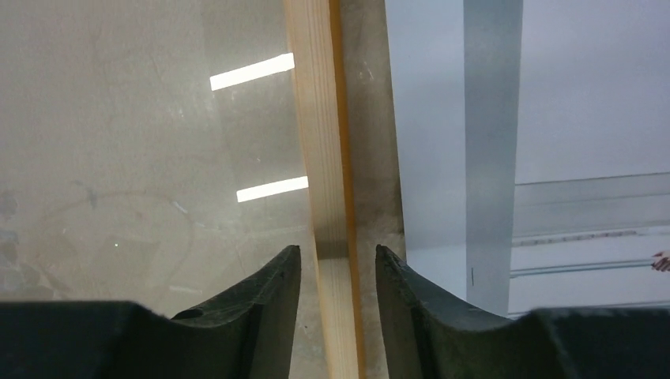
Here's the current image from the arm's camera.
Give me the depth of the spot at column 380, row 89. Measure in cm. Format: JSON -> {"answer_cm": 13.8}
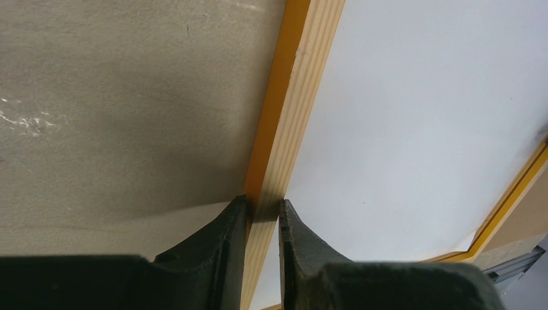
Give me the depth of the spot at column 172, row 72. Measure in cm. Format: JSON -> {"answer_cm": 10.8}
